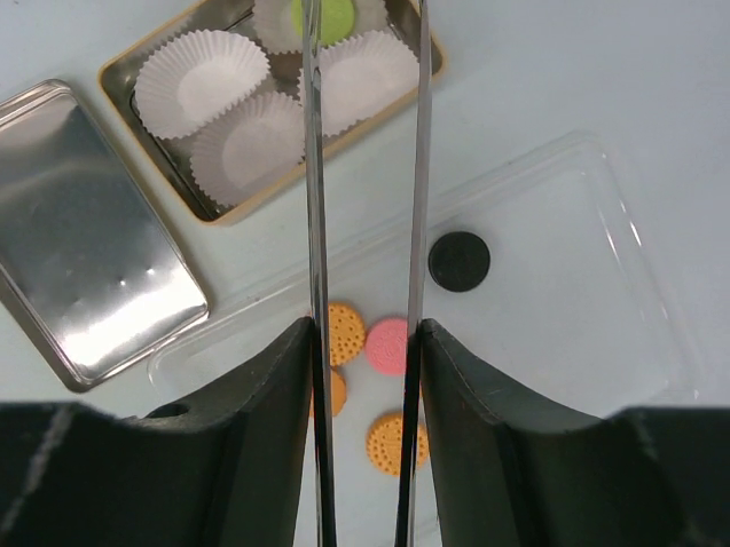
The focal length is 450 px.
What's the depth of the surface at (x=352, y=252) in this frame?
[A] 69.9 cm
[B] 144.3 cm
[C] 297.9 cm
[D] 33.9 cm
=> D
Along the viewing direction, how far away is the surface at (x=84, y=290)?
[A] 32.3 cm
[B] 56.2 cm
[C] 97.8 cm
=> A
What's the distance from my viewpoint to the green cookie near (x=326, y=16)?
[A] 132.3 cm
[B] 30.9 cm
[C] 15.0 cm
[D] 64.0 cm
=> B
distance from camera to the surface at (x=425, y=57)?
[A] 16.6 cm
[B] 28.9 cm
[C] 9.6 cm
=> B
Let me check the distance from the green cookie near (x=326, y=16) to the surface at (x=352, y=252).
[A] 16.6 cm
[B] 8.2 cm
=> A
